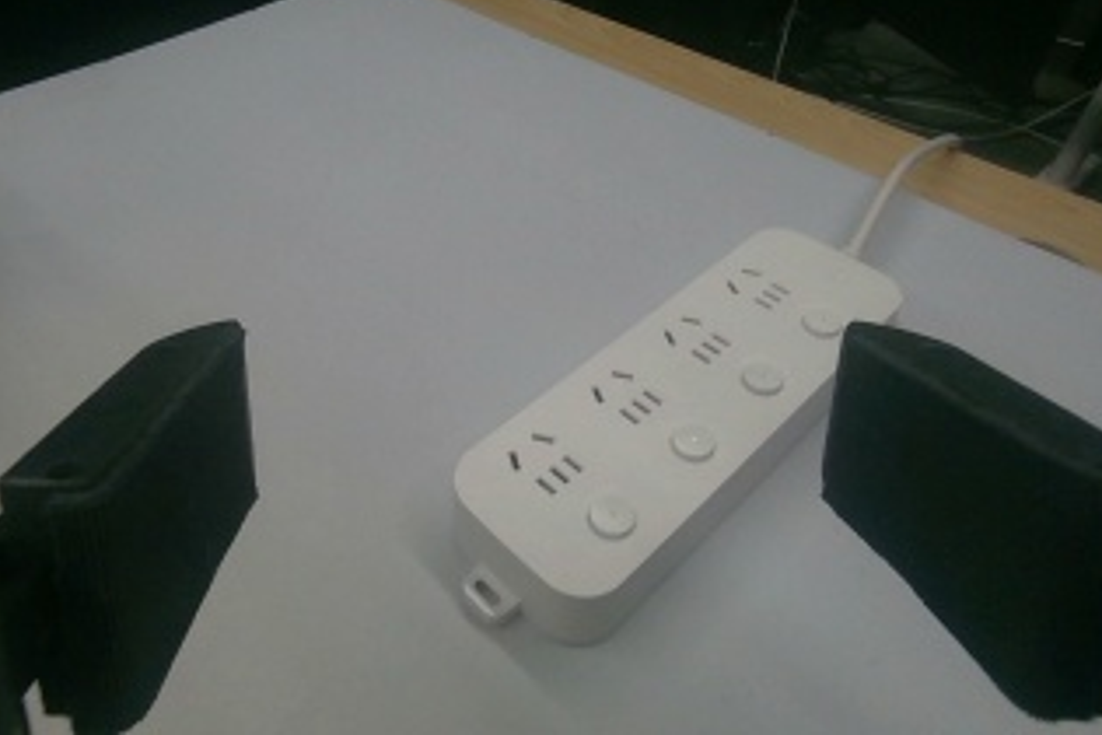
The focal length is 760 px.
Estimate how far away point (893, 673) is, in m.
0.229
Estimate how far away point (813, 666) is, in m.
0.232
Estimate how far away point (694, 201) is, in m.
0.405
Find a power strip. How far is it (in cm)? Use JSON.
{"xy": [666, 421], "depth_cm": 26.2}
